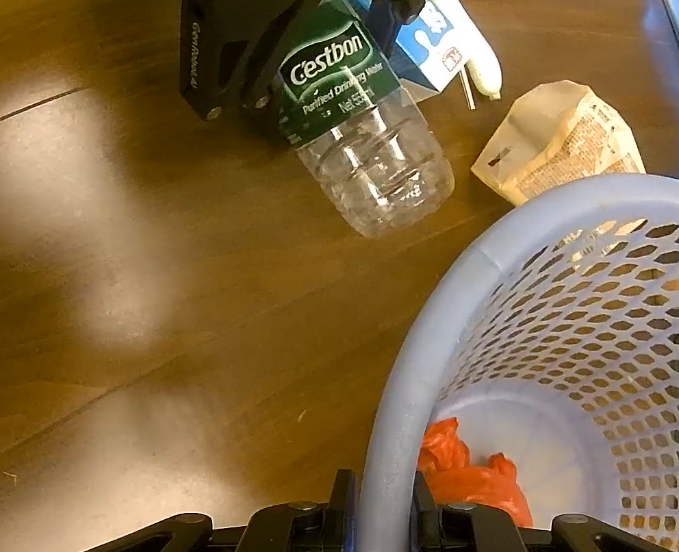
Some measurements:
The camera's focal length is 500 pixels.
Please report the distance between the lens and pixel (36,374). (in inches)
~7.6in

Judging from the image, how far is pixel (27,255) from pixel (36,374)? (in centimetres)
~5.2cm

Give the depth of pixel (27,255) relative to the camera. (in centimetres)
~19.5cm

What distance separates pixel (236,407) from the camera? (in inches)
~9.5in

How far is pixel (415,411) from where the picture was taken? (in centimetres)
~10.2cm

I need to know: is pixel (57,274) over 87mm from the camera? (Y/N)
Y

